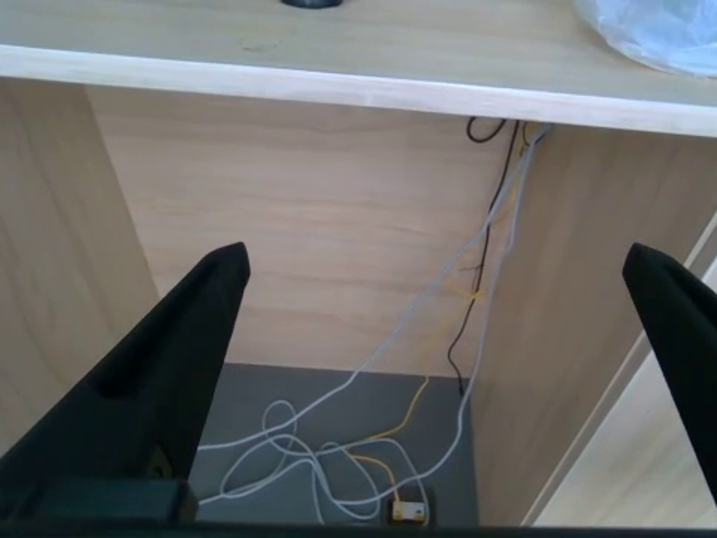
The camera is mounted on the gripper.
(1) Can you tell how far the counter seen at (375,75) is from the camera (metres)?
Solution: 0.290 m
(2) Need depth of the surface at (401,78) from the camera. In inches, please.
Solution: 11.4 in
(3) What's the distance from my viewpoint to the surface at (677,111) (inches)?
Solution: 11.3 in
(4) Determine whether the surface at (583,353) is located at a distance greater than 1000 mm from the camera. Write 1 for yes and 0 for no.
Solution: 0
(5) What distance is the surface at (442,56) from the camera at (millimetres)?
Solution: 312 mm
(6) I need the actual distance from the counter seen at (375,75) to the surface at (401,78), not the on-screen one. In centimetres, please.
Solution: 1.5 cm
